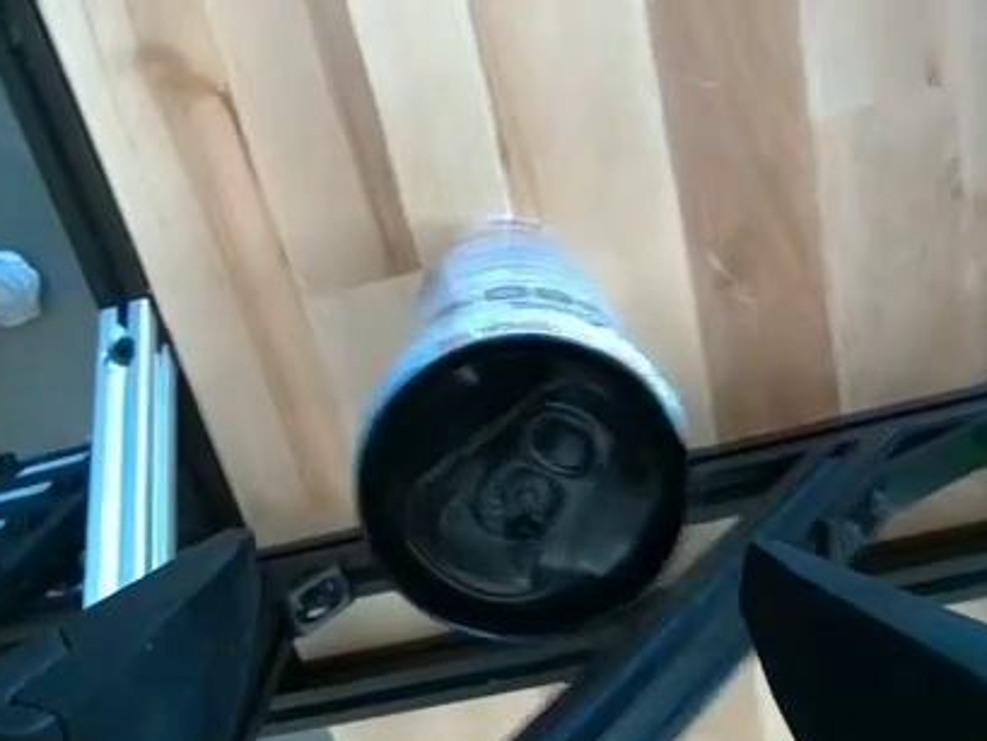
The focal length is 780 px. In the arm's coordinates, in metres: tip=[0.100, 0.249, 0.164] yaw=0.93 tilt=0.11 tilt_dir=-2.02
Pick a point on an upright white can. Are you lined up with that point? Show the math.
Upright white can: pixel (524, 459)
Spot straight below the gripper: (523, 502)
Error right in the image ~ 0.000 m
Error up in the image ~ 0.007 m
Image right, in the arm's axes = (cos(yaw), sin(yaw)) = (cos(0.93), sin(0.93)) = (0.598, 0.802)
Image up, in the arm's axes = (-sin(yaw), cos(yaw)) = (-0.802, 0.598)
Move = error right * image right + error up * image up = 0.000 * (0.598, 0.802) + 0.007 * (-0.802, 0.598) = (-0.006, 0.004) m
New position = tip + move = (0.100, 0.249) + (-0.006, 0.004) = (0.094, 0.253) m
Distance to move = sqrt((-0.006)**2 + 0.004**2) = 0.007 m
Lined up (within 0.02 m)? 0.007 < 0.02, so yes
